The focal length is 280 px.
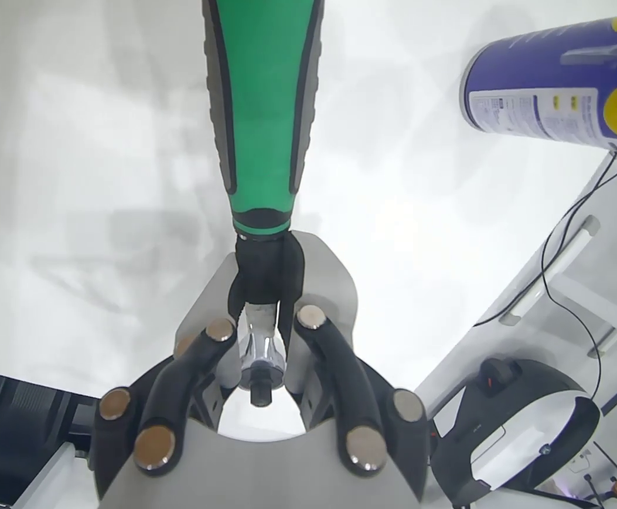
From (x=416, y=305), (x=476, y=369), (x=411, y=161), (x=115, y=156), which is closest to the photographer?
(x=115, y=156)

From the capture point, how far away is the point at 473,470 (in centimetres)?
106.4

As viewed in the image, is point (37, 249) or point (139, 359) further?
point (139, 359)

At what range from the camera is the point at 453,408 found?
51.91 inches

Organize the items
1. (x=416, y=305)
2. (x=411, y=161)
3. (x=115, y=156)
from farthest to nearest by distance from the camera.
(x=416, y=305), (x=411, y=161), (x=115, y=156)

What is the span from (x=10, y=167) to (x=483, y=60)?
0.245m

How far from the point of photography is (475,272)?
0.211 m

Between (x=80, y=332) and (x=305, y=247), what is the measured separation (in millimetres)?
172

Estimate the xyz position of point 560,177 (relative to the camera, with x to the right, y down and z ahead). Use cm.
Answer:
(16.1, -4.8, 18.6)

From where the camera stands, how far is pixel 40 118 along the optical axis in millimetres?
112

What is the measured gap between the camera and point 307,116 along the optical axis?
72 mm

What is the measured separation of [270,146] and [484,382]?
4.926 feet

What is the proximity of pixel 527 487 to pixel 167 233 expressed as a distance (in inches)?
55.74

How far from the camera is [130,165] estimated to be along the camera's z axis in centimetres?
13.2

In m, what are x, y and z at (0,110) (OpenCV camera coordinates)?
(-0.147, -0.068, 0.106)

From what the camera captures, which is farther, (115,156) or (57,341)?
(57,341)

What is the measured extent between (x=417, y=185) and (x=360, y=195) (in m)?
0.035

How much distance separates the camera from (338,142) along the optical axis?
14.9cm

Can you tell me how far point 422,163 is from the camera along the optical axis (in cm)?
16.4

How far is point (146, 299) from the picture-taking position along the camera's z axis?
16.9cm

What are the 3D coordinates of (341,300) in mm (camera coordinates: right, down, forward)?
(10, 15, 93)

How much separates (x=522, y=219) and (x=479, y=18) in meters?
0.126

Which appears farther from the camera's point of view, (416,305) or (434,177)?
(416,305)
